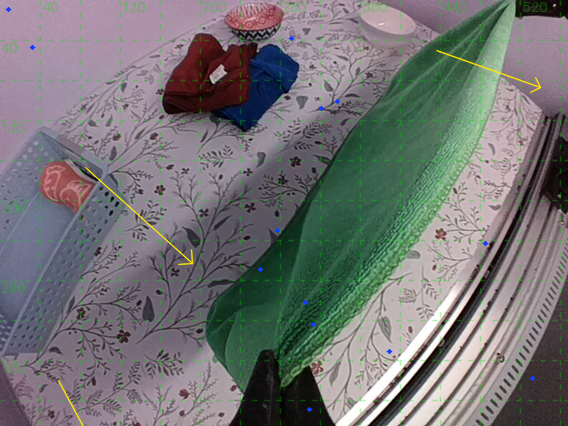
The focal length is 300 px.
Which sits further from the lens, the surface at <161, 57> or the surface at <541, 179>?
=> the surface at <161, 57>
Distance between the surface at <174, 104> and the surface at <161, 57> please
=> about 21.3 cm
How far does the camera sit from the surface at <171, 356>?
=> about 31.3 cm
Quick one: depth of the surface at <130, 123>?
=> about 46.5 cm
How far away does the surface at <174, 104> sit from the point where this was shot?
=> about 42.4 cm
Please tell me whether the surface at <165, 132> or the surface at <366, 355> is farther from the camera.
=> the surface at <165, 132>
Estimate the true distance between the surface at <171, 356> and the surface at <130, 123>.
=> about 37.8 cm
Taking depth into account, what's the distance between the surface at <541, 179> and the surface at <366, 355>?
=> about 44.9 cm
